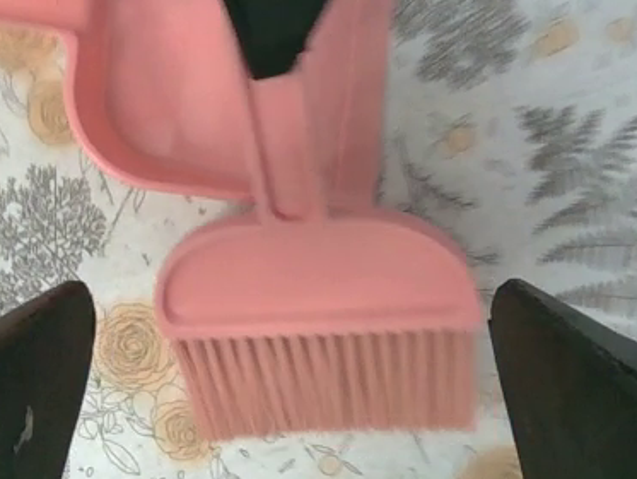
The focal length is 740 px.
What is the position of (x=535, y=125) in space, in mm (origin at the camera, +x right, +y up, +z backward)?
(90, 48, -310)

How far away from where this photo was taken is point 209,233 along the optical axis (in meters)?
0.258

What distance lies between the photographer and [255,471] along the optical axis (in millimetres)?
325

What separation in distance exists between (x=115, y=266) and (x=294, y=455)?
11.3cm

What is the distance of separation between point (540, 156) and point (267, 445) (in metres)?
0.170

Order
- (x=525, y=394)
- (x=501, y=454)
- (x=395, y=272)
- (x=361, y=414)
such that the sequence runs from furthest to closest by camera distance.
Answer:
(x=501, y=454) → (x=361, y=414) → (x=395, y=272) → (x=525, y=394)

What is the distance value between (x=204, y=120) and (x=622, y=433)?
245 millimetres

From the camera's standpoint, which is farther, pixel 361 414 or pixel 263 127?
pixel 361 414

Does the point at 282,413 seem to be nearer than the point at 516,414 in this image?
No

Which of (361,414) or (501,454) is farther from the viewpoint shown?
(501,454)

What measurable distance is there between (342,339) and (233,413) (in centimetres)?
6.0

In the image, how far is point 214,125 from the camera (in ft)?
1.016

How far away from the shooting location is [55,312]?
12.6 centimetres

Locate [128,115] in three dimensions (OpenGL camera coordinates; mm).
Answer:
(-81, 53, -309)

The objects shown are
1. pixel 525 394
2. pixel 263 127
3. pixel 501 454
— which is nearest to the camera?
pixel 525 394

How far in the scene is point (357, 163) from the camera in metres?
0.311

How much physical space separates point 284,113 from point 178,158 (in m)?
0.101

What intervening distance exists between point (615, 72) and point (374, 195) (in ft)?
0.369

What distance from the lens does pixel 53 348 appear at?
0.126 m

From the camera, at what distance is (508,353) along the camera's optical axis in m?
0.141

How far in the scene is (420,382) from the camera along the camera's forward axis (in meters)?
0.291

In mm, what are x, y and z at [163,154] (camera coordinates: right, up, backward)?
(-66, 36, -310)

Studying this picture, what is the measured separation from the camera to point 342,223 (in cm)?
24.8
